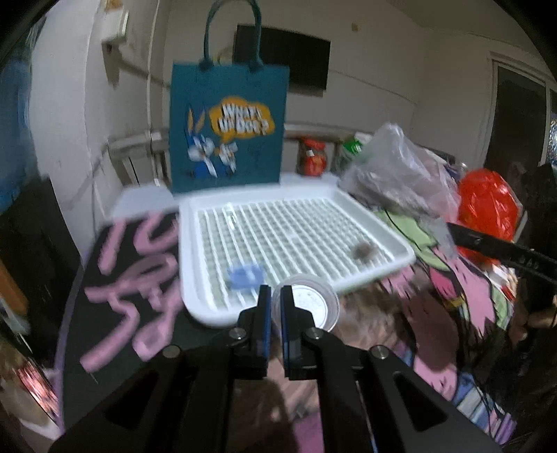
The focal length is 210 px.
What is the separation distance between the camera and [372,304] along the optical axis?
0.750ft

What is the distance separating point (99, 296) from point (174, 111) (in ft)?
1.170

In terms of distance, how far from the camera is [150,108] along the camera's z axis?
0.785m

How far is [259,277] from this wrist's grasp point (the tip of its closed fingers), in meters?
0.100

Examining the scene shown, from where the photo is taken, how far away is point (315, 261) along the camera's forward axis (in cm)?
28.0

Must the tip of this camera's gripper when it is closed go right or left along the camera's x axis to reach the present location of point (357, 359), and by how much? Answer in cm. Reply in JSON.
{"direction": "right", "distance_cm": 3.2}

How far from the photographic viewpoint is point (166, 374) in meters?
0.053

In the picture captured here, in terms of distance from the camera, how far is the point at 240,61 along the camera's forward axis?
111.8 cm

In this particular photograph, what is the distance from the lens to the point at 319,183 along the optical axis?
566mm

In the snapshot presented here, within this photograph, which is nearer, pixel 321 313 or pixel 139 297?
pixel 321 313

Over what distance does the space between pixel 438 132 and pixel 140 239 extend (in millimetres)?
2717

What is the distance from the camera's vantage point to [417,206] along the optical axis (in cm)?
41.6

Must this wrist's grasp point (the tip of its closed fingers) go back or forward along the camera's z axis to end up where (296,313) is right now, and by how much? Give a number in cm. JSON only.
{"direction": "back", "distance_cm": 3.5}

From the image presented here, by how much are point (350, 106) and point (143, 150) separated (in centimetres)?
185.3

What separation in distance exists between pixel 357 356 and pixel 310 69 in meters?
1.803

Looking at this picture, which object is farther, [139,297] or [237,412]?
[139,297]

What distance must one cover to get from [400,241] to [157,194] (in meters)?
0.498

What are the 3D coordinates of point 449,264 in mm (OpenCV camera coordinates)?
(331, 55, 308)

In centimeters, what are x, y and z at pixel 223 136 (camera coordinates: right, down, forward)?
(-11.5, -21.6, 42.3)

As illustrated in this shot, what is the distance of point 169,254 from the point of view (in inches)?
10.99

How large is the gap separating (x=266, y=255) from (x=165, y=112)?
1.477 metres

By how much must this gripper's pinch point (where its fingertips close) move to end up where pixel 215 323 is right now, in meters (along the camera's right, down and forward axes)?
(-0.053, 0.043, 0.041)

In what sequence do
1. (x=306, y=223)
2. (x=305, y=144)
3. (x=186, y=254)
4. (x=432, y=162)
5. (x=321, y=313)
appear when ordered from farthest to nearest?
(x=305, y=144) > (x=432, y=162) > (x=306, y=223) > (x=186, y=254) > (x=321, y=313)

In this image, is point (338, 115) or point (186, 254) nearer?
point (186, 254)

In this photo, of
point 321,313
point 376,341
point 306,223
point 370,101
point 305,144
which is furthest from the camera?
point 370,101

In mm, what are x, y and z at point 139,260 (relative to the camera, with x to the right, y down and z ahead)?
(-195, 35, 260)

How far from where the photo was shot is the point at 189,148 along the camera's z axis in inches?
15.90
